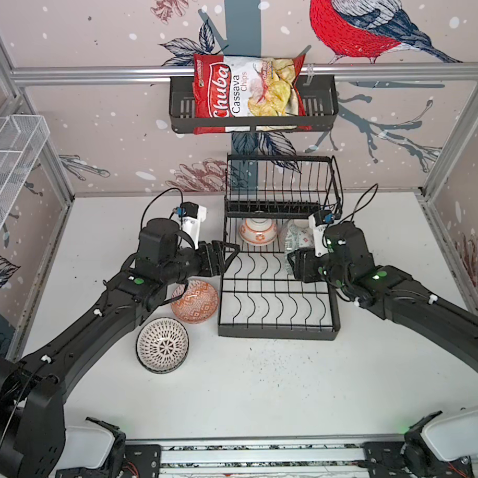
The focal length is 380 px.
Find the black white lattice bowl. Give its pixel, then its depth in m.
(162, 344), 0.866 m
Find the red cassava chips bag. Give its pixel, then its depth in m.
(224, 86), 0.882 m
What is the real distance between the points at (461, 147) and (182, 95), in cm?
81.4
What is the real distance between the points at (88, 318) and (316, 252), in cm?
45.1
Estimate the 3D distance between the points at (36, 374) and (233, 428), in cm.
49.1
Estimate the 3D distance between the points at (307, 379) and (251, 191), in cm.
57.2
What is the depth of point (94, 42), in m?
0.910
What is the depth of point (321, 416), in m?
0.810
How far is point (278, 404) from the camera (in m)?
0.836
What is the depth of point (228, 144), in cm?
114.9
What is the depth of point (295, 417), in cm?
80.9
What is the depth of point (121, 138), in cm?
112.4
